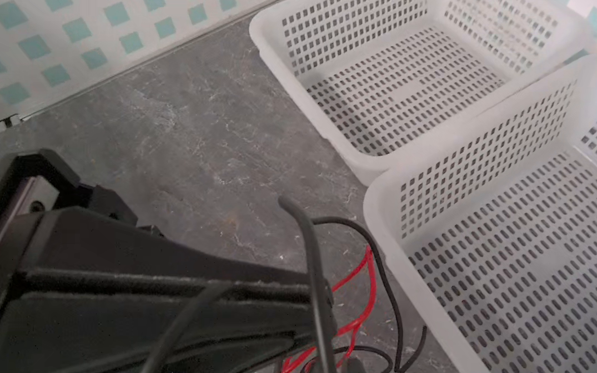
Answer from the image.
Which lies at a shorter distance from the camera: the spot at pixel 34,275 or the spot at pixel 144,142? spot at pixel 34,275
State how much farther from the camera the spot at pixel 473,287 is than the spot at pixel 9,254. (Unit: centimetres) 26.2
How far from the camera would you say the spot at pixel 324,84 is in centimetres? 53.4
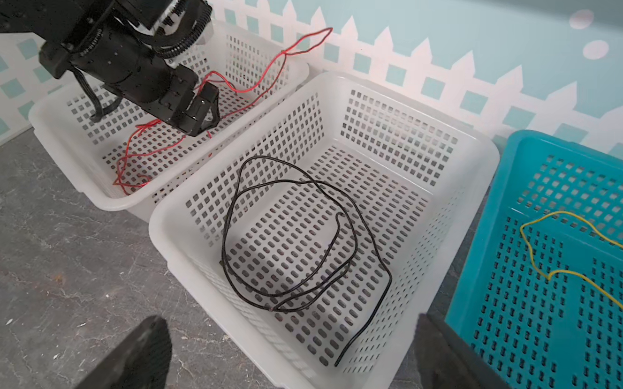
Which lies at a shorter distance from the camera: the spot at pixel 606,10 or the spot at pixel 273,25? spot at pixel 606,10
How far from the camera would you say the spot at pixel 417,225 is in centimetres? 45.2
